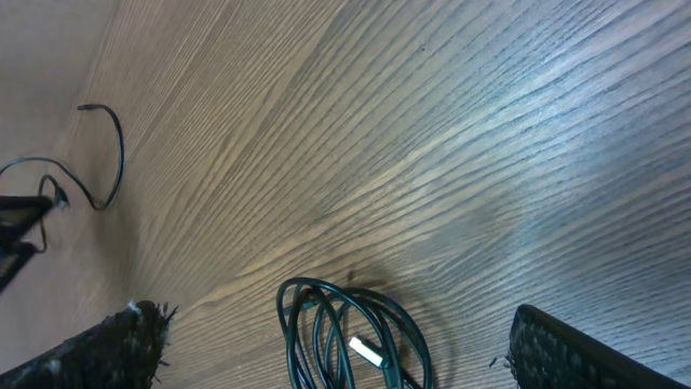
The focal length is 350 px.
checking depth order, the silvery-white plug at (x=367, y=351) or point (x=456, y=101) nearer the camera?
Closer: point (x=456, y=101)
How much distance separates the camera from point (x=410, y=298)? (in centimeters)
I'd say 25.2 cm.
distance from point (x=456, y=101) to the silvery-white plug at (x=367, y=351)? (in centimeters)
Close to 19.3 cm.
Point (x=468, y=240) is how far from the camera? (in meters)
Point (x=468, y=240) sits about 0.226 m away.
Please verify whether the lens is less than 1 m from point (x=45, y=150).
yep
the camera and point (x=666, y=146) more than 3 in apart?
yep
